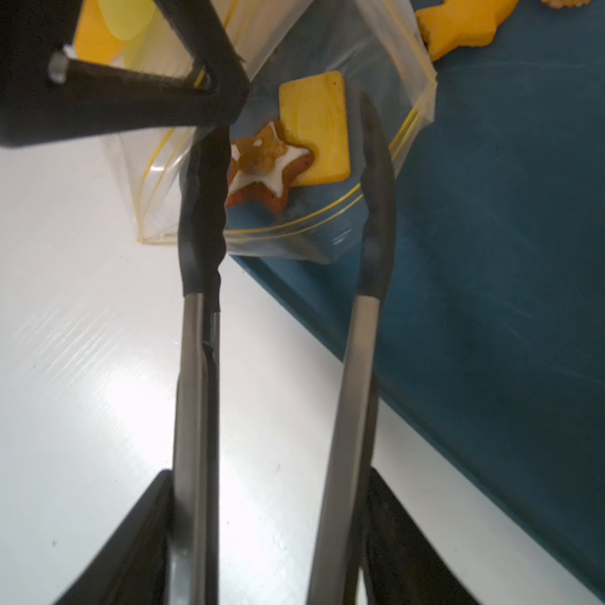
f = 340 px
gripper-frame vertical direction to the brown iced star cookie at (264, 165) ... up
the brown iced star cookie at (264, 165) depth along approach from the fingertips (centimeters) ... 13
